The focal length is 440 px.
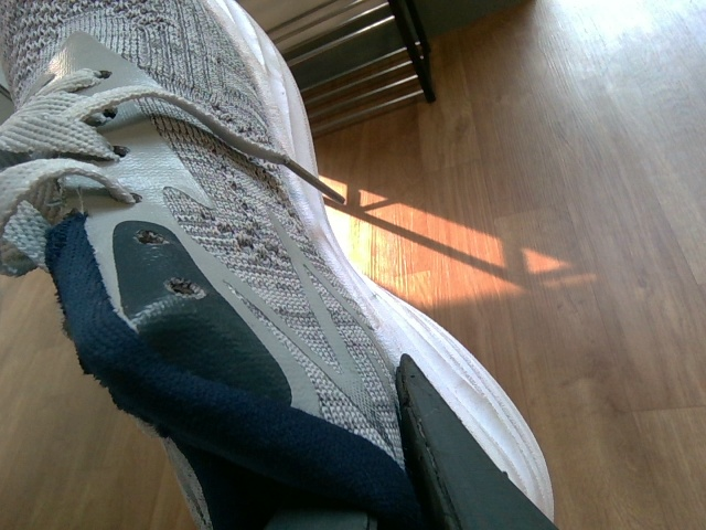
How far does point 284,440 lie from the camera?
0.06 meters

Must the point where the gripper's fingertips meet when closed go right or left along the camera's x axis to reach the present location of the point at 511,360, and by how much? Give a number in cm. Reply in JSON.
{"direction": "right", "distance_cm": 19.4}

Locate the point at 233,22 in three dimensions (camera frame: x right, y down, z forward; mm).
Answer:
(-43, -88, 155)

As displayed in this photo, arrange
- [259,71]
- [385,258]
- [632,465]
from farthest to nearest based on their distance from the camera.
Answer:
[385,258] → [632,465] → [259,71]

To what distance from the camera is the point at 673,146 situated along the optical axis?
1.929 ft

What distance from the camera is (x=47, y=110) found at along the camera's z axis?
90 mm

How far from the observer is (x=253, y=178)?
0.11m

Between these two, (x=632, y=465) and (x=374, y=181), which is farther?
(x=374, y=181)

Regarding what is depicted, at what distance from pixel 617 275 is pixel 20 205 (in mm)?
615

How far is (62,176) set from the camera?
77mm

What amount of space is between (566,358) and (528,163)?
0.30m

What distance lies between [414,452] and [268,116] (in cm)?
11.5

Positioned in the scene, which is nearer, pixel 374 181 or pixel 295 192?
pixel 295 192

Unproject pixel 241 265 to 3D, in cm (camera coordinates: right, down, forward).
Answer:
(-2.1, -0.1, 8.1)

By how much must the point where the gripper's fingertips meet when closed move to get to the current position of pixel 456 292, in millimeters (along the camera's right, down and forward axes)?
(139, 9, 530)

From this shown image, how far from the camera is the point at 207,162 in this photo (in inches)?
3.94

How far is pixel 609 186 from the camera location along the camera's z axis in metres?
0.60

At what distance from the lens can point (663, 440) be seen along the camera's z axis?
45.9 centimetres

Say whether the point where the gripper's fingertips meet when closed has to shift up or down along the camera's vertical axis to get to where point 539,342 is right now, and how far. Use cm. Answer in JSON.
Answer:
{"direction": "down", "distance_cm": 7.0}

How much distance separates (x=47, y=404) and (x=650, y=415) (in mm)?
1071

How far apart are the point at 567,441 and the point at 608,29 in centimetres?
67.6

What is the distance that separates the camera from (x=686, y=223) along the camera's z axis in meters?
0.54

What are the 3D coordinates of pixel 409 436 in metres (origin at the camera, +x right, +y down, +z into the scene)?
(0.009, 0.028, 0.073)

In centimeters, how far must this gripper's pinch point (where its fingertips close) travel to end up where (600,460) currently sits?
49.3

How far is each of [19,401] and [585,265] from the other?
115.9cm

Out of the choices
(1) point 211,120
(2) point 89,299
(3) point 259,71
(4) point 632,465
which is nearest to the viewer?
(2) point 89,299

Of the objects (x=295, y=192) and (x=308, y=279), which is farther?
(x=295, y=192)
